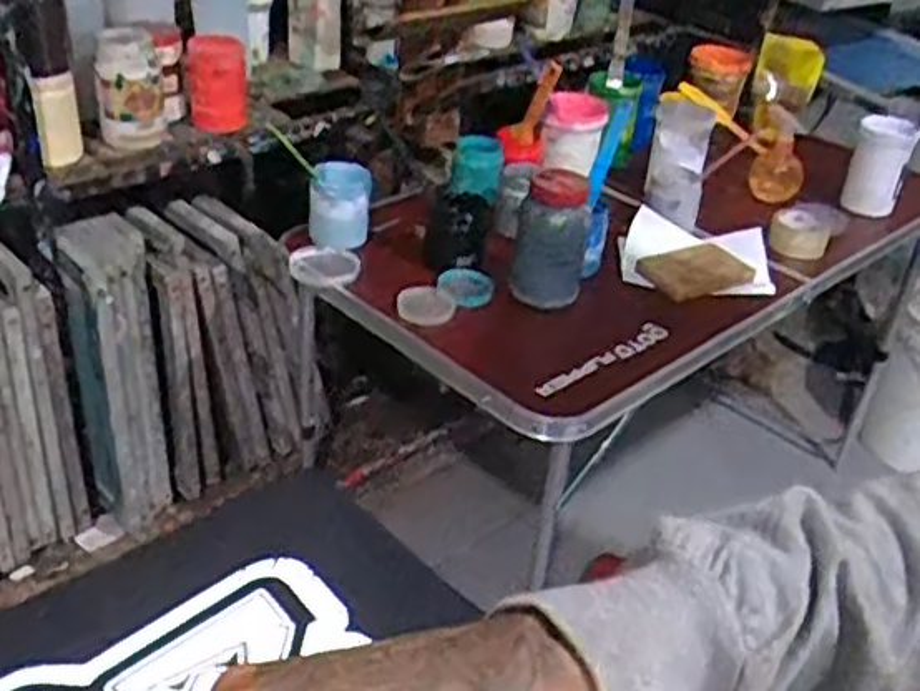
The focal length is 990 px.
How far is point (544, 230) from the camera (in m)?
1.30
